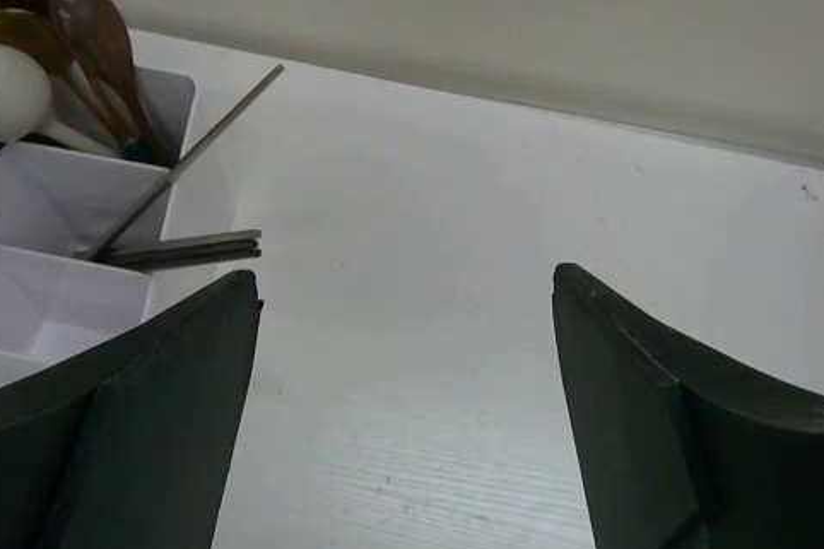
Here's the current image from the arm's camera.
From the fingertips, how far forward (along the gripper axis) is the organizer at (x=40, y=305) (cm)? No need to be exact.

12 centimetres

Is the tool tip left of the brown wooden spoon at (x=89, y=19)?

nope

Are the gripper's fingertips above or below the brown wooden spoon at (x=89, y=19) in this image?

below

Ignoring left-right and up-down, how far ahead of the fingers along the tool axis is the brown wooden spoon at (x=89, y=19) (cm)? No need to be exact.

19 centimetres

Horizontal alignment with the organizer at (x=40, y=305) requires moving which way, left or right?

left

